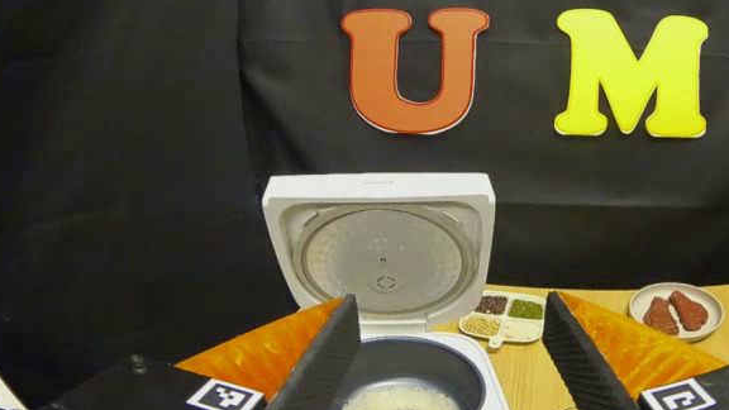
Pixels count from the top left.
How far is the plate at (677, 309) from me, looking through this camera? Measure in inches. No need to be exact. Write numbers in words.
twenty-two inches
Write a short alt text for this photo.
An open white rice cooker sits between a gripper's fingers, in front of a black cloth backdrop.
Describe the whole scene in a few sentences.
A white rice cooker stands with its lid up and white rice in its dark inner pot, framed by two black and orange gripper fingers. To the right, a divided dish of grains or beans and a plate with two reddish-brown pieces of food rest on a light wooden surface. Behind them hangs a black cloth with a large orange letter U and a yellow letter M on it.
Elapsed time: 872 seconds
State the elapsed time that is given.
872 seconds
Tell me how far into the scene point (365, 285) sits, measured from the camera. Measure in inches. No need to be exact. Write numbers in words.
eighteen inches
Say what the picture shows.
The picture shows a gripper reaching towards an open rice cooker with rice in it, with dishes of food on a wooden surface nearby.
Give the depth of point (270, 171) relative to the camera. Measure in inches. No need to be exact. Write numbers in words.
thirty-nine inches
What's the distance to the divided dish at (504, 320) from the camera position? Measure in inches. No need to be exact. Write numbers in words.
twenty-seven inches
